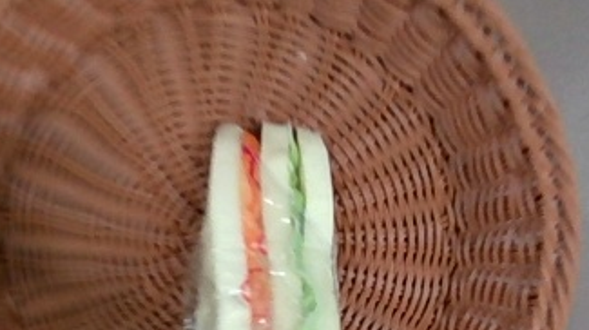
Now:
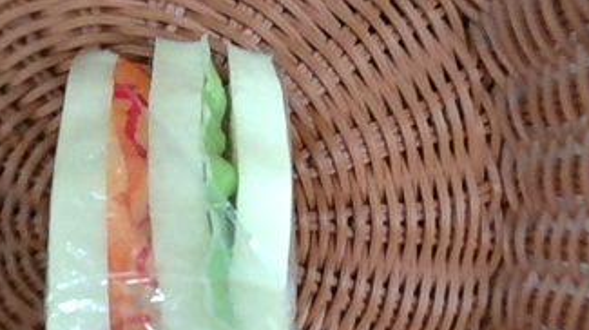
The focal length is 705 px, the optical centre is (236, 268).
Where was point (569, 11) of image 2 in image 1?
[487, 120]
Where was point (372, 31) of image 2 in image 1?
[376, 125]
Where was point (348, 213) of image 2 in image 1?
[362, 233]
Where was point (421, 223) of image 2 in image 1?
[406, 240]
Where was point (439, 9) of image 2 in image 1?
[415, 112]
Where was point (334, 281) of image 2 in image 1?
[353, 275]
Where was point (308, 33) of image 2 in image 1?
[339, 126]
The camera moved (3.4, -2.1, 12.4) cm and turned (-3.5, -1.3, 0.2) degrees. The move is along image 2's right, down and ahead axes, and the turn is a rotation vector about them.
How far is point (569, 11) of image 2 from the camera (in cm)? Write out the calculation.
Same point in image 1: (487, 120)
Lens distortion: small
With the camera's turn undone = (487, 120) rotated by (3.5, 1.3, -0.2) degrees = (509, 72)
Shift in y = 72 - 11 = 61 px
Pixels from centre = 72 - 268 = -196 px
Depth = (focal length * move down - pixels from centre * move ahead) / shift = (705 * (-2.1) - (-196) * 12.4) / 61 = (-1480.5 - (-2430.4)) / 61 = 949.9 / 61 = 15.6 cm
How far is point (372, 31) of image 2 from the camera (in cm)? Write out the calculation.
Same point in image 1: (376, 125)
Lens distortion: small
With the camera's turn undone = (376, 125) rotated by (3.5, 1.3, -0.2) degrees = (394, 78)
Shift in y = 78 - 31 = 47 px
Pixels from centre = 78 - 268 = -190 px
Depth = (focal length * move down - pixels from centre * move ahead) / shift = (705 * (-2.1) - (-190) * 12.4) / 47 = (-1480.5 - (-2356)) / 47 = 875.5 / 47 = 18.6 cm
